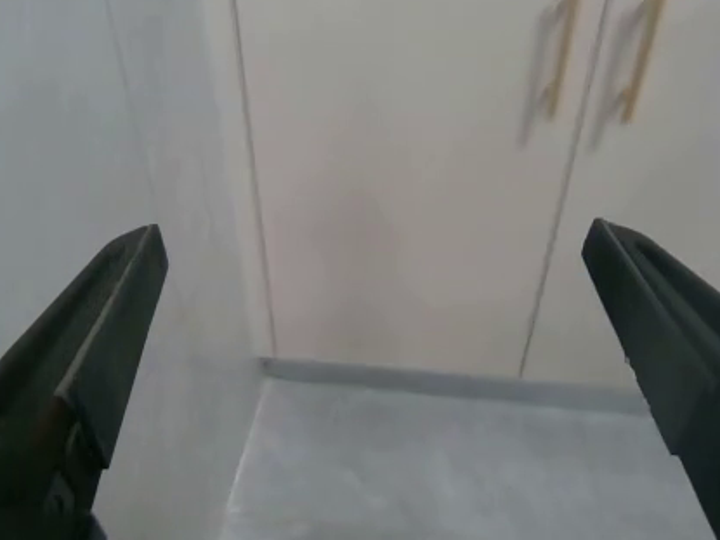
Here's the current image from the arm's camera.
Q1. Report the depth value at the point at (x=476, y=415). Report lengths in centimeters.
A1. 95.8cm

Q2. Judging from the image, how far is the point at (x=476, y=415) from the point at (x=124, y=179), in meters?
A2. 0.697m

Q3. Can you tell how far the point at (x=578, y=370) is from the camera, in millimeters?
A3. 861mm

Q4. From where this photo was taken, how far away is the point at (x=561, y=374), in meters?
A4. 0.869m

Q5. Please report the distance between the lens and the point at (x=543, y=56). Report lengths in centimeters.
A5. 59.8cm

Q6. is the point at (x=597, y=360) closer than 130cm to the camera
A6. yes

